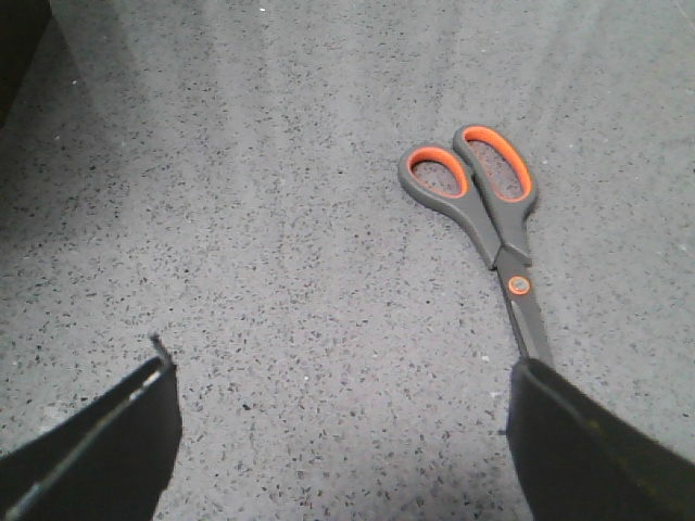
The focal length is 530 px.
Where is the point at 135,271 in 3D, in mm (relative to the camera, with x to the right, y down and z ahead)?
(-114, 12, 283)

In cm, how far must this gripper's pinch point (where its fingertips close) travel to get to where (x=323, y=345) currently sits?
14.7

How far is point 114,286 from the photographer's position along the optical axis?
27.7cm

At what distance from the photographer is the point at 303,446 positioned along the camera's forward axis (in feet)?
0.770

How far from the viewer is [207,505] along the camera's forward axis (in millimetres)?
220

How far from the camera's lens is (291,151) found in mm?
339

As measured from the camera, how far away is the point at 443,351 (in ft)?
0.865

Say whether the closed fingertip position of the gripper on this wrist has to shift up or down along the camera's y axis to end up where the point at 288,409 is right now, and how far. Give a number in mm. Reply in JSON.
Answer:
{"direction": "down", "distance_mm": 42}

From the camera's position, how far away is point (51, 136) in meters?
0.338

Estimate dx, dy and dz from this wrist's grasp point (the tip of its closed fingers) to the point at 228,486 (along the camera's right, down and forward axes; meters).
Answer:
(-0.052, 0.068, 0.107)

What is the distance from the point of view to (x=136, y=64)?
1.253 ft

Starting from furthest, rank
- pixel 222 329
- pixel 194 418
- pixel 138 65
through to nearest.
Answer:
pixel 138 65
pixel 222 329
pixel 194 418

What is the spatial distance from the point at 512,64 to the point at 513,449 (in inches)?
13.69

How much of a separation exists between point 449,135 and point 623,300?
0.147 metres

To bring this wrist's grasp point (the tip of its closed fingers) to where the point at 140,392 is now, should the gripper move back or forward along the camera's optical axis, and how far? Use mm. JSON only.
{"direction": "back", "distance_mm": 22}

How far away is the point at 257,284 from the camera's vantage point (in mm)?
281

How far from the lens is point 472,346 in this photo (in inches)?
10.45

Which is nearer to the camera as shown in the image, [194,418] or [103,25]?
[194,418]

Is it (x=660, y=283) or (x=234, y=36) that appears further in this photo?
(x=234, y=36)

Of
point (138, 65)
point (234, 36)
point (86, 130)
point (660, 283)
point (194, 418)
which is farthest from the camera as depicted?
point (234, 36)

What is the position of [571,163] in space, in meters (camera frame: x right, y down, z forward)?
(0.141, -0.055, 0.342)

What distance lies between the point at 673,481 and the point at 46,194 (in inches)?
13.00

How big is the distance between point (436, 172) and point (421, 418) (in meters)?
0.155

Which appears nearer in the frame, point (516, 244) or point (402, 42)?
point (516, 244)

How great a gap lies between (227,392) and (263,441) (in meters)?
0.029

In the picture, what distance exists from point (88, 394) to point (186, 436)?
0.051 metres

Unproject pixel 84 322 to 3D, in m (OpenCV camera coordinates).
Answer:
(-0.132, 0.036, 0.265)
